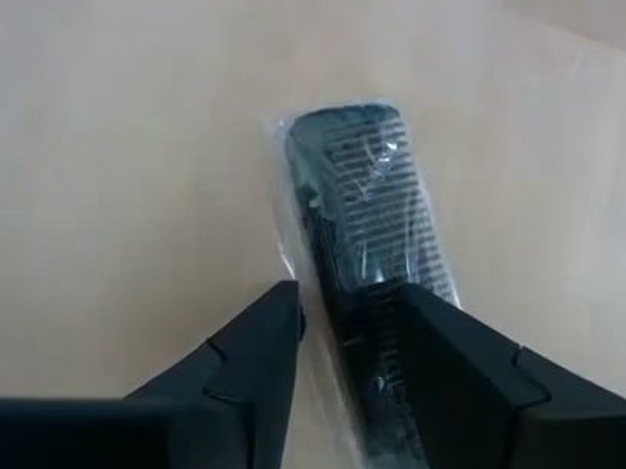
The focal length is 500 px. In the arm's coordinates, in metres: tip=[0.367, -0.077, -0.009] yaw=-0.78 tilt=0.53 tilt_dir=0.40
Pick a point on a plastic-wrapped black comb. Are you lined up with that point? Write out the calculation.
Plastic-wrapped black comb: at (359, 227)
Where the gripper would land: (345, 302)
Error right in the picture ≈ 0.000 m
Error up in the picture ≈ 0.016 m
Picture right, in the arm's axes = (cos(yaw), sin(yaw)) = (cos(-0.78), sin(-0.78)) = (0.711, -0.703)
Picture up, in the arm's axes = (-sin(yaw), cos(yaw)) = (0.703, 0.711)
Move = error right * picture right + error up * picture up = 0.000 * (0.711, -0.703) + 0.016 * (0.703, 0.711) = (0.011, 0.011) m
New position = tip + move = (0.367, -0.077) + (0.011, 0.011) = (0.378, -0.066) m
Distance to move = sqrt(0.011^2 + 0.011^2) = 0.016 m
Lined up (within 0.02 m)? 0.016 < 0.02, so yes
